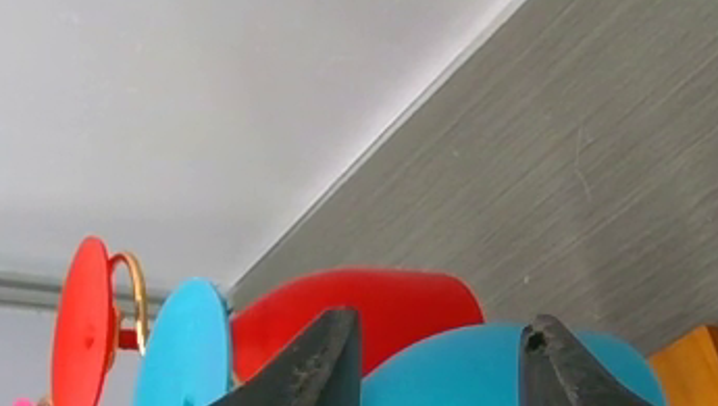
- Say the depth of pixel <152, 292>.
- 107.7 cm
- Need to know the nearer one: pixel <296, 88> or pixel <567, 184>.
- pixel <567, 184>
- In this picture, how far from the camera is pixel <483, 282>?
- 68.8 cm
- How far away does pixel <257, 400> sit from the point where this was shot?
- 10.2 cm
